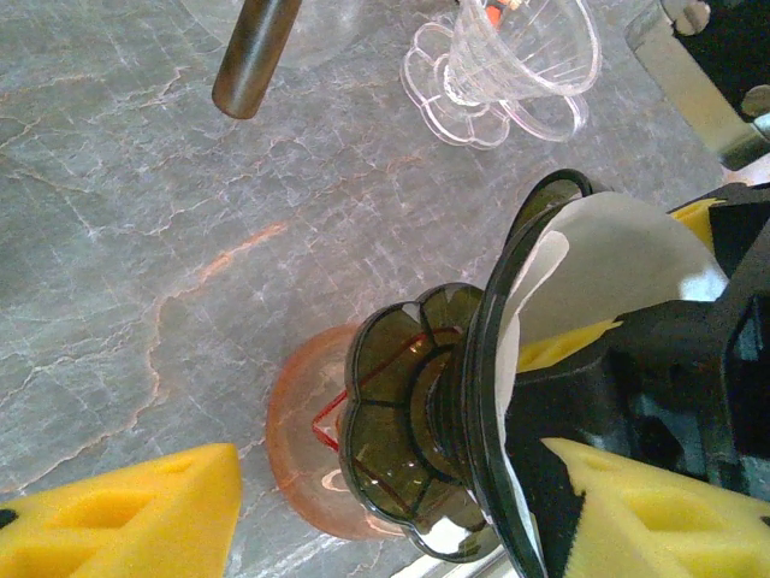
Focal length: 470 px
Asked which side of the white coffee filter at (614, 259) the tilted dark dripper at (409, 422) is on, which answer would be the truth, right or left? left
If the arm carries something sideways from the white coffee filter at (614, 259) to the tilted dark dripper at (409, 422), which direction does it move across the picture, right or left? left
